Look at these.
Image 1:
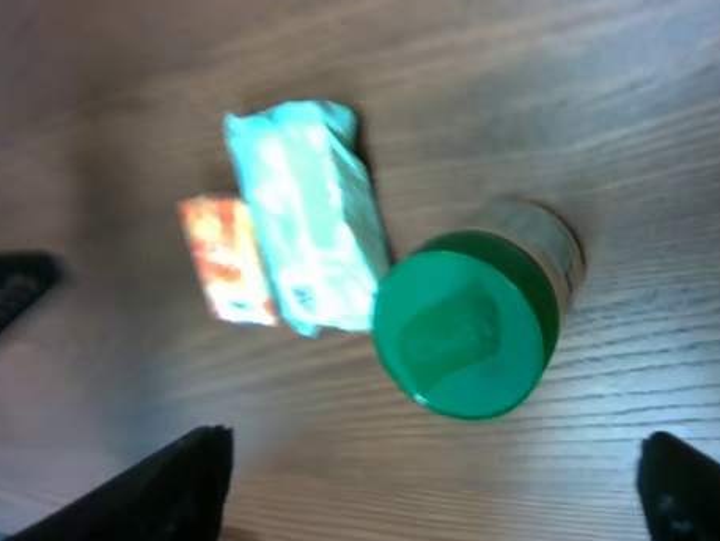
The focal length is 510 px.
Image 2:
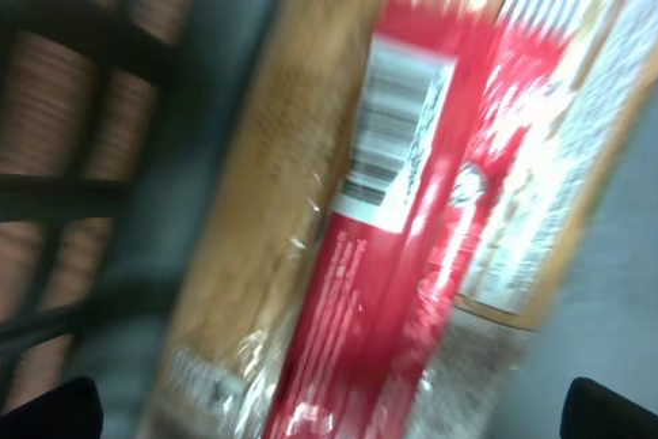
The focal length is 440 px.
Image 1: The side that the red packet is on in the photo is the left.
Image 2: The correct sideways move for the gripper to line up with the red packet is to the right.
